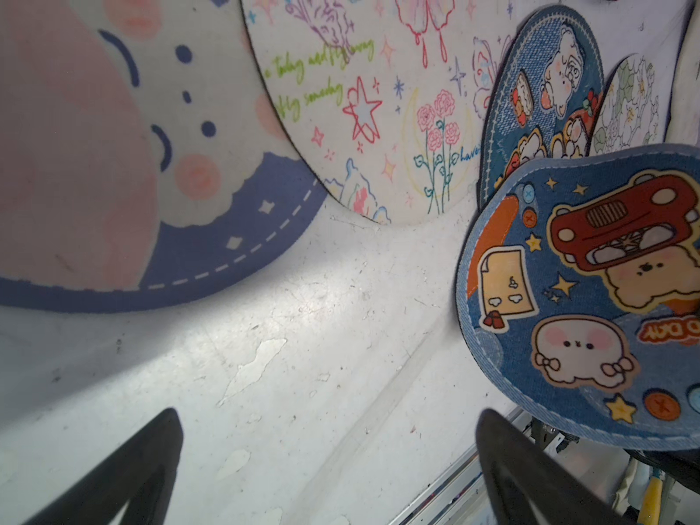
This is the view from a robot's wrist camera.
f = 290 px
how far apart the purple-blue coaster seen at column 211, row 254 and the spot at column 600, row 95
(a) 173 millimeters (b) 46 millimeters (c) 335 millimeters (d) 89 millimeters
c
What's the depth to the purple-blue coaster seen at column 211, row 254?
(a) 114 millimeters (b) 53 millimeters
a
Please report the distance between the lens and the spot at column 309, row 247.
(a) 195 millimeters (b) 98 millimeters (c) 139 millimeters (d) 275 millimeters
c
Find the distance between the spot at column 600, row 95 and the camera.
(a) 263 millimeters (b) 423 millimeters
a
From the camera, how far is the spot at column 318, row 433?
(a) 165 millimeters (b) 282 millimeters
a
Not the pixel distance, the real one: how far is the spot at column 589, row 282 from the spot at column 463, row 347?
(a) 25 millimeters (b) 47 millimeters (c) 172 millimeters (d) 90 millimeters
d
